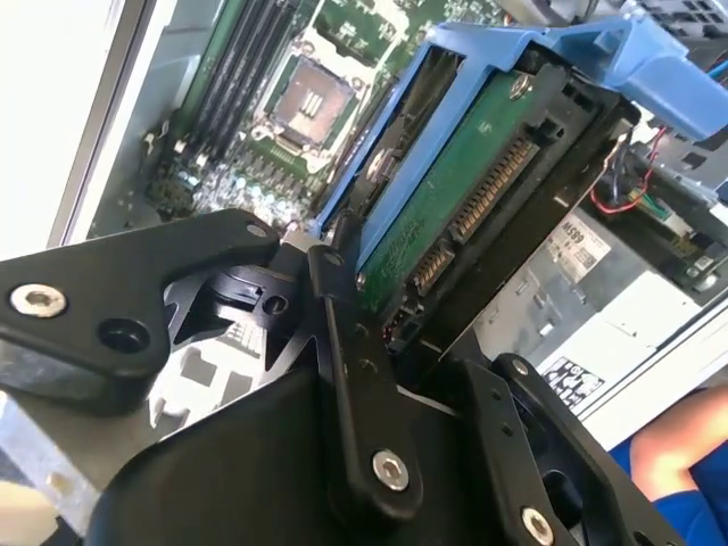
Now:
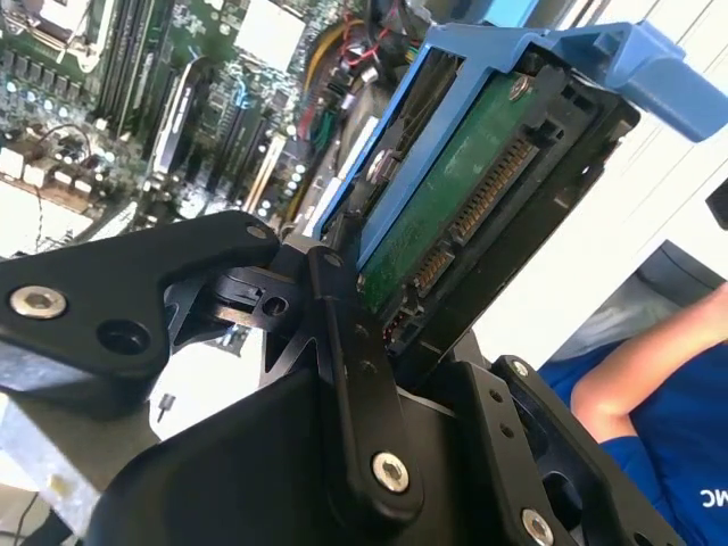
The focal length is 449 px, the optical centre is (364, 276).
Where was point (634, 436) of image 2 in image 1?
[695, 490]
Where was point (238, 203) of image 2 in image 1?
hidden
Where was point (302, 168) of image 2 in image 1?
hidden
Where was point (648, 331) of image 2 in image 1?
[709, 392]
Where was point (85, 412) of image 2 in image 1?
on the gripper
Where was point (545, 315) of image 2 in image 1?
[652, 388]
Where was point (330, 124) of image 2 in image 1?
hidden
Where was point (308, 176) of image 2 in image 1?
hidden
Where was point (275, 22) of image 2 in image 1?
hidden
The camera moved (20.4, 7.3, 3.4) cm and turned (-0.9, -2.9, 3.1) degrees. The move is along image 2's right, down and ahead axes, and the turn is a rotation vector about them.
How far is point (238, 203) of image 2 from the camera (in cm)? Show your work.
In image 1: hidden, so can't triangulate
Depth ≈ 43.1 cm
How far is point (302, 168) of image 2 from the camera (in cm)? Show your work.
In image 1: hidden, so can't triangulate
Depth ≈ 41.5 cm
